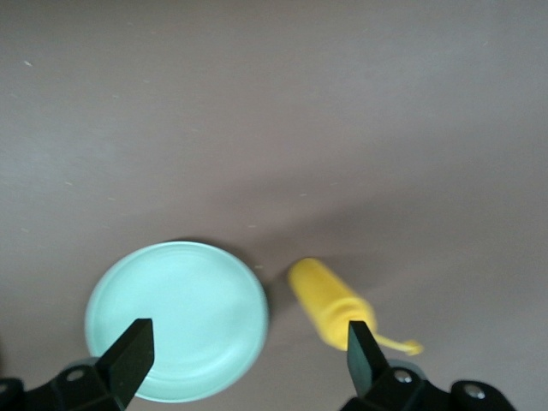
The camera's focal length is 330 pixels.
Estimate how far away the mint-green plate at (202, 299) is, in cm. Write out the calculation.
Real size ≈ 20.0 cm
Edges: (118, 263), (241, 376)
Size in the image = √((241 - 118)² + (376 - 263)²) = 167 px
Distance from the camera = focal length · real size / size in the image = 330 · 20.0 / 167 = 39.5 cm
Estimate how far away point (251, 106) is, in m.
0.390
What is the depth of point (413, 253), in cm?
46.1
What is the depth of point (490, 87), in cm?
44.8
